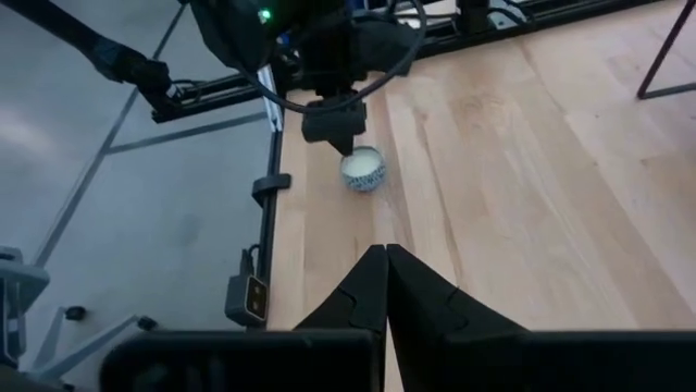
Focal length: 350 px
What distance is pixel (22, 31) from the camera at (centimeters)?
401.3 cm

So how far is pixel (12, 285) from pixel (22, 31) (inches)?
181.6 in

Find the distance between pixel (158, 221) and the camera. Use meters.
1.738 m

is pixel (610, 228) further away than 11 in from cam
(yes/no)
Yes

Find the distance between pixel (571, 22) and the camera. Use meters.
0.598 m

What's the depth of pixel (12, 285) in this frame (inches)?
40.6 in

